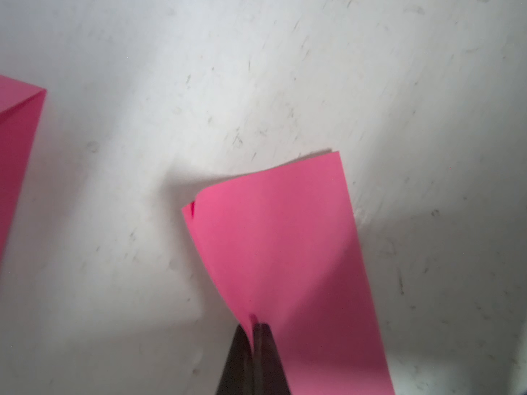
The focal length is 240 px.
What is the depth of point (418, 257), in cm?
9.9
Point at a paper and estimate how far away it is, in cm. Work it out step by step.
Position in the image: (273, 229)
Endpoints: (235, 316), (368, 284)
Size in pixels = sqrt((368 - 235)**2 + (316 - 284)**2) = 137 px
Actual size ~ 5.3 cm
Depth = focal length * actual size / size in pixels = 240 * 5.3 / 137 = 9.3 cm
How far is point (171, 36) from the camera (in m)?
0.083
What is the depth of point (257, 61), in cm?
8.7
